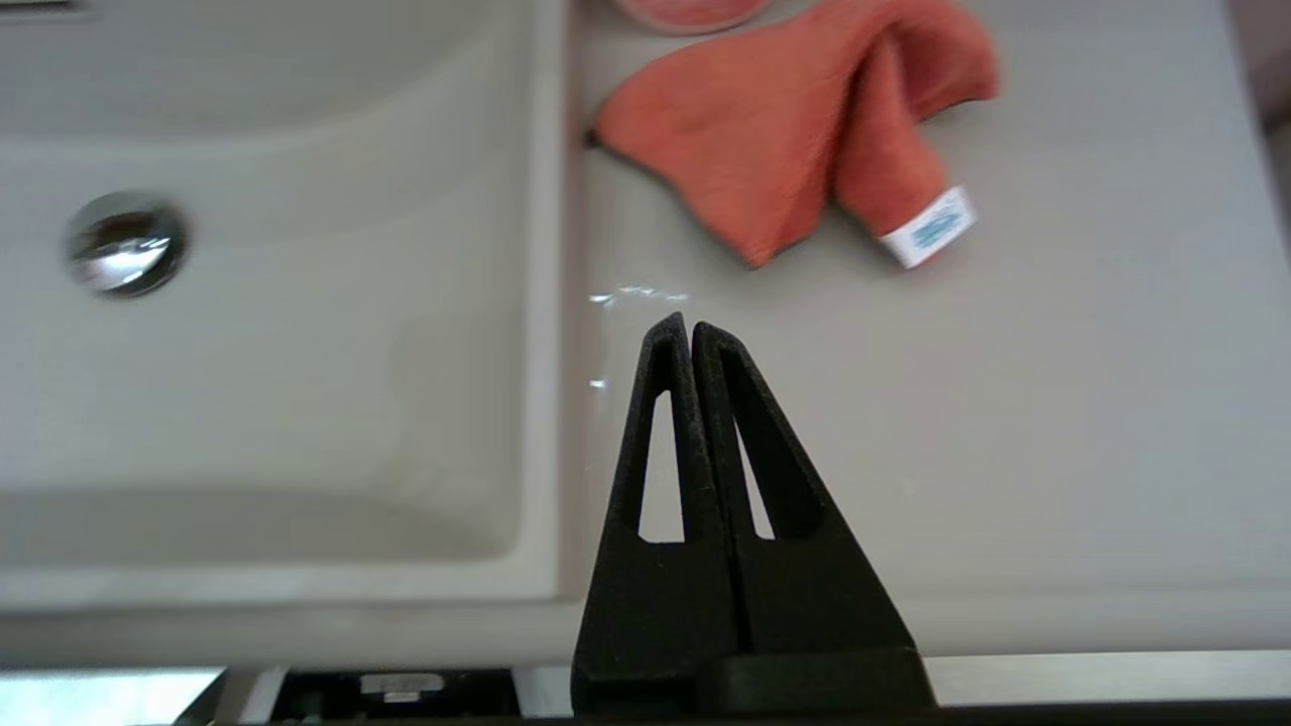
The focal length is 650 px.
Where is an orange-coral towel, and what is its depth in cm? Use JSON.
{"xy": [798, 132], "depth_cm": 27.1}
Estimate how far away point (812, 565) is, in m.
0.077
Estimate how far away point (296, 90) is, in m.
0.421
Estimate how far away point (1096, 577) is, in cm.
30.1
